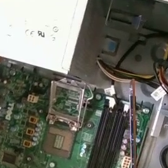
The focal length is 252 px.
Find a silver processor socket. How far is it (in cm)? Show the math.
Location: (66, 141)
Edges: (45, 137), (72, 145)
Span in the image = sqrt((72 - 45)^2 + (145 - 137)^2) = 28 px
True span ≈ 4.2 cm
Depth = focal length * true span / span in the image = 252 * 4.2 / 28 = 37.8 cm
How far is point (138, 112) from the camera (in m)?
0.365
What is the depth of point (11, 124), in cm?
37.7
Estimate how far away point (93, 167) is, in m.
0.370
